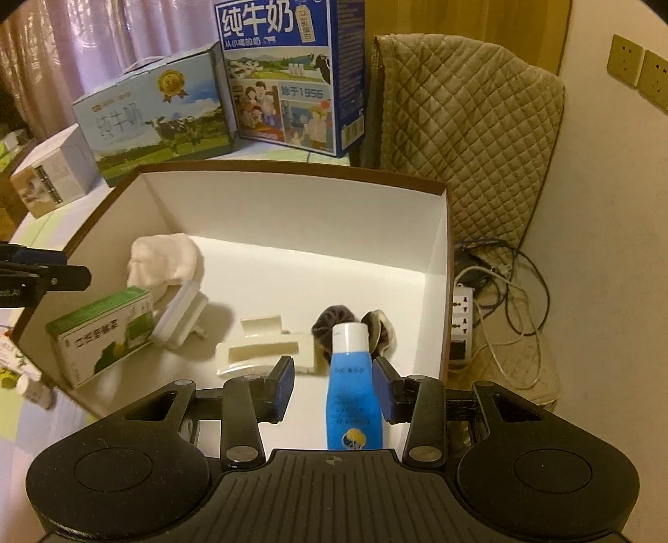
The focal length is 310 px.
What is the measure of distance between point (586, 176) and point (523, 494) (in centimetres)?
67.7

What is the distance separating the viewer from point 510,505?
0.039m

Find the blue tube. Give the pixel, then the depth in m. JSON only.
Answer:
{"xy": [353, 401], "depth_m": 0.224}

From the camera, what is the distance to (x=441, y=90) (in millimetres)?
454

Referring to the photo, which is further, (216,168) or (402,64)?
(402,64)

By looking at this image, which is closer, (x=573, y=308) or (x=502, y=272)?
(x=573, y=308)

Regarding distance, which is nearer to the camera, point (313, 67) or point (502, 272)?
point (313, 67)

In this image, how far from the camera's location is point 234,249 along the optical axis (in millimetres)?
363

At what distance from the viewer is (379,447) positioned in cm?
21.4

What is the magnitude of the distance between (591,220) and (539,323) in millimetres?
285

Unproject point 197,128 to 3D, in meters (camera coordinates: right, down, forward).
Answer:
(-0.232, -0.277, 0.447)

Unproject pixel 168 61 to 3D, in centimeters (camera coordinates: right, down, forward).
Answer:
(-26.2, -36.4, 34.5)

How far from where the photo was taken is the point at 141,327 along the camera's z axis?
0.873 feet

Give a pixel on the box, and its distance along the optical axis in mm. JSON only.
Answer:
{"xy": [292, 178], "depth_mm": 271}

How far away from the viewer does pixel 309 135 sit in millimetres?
462

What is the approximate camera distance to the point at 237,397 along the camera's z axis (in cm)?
8.3

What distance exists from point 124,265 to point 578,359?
80.9 cm

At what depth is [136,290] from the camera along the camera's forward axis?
0.270m

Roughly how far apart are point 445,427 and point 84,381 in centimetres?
27.8
